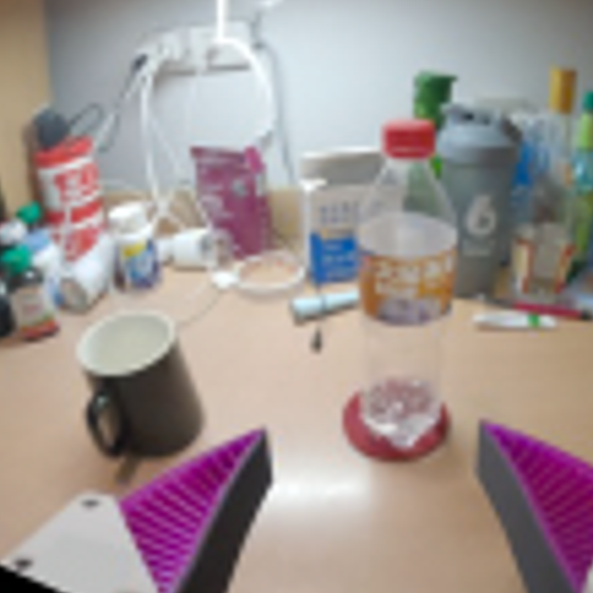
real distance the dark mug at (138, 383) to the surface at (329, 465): 6.6 inches.
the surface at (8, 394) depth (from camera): 18.3 inches.
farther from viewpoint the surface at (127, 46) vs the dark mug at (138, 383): The surface at (127, 46).
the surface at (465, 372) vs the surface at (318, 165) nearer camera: The surface at (465, 372).
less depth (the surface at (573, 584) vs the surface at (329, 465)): The surface at (573, 584).
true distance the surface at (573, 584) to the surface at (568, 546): 0.7 inches.
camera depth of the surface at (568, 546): 3.0 inches.
